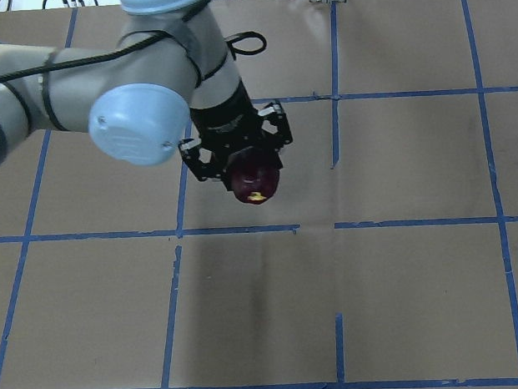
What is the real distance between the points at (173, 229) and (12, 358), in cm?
28.9
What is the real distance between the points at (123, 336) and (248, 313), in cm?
18.2
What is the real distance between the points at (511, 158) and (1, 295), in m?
0.804
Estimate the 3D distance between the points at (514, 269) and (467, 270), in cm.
6.7
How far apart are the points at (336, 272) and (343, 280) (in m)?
0.017
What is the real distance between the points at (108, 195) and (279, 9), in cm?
46.1
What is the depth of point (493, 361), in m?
0.790
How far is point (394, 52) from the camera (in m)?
1.014
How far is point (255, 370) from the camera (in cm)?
79.9
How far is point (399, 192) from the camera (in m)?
0.900
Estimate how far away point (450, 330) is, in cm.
80.6
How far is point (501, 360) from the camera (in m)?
0.791
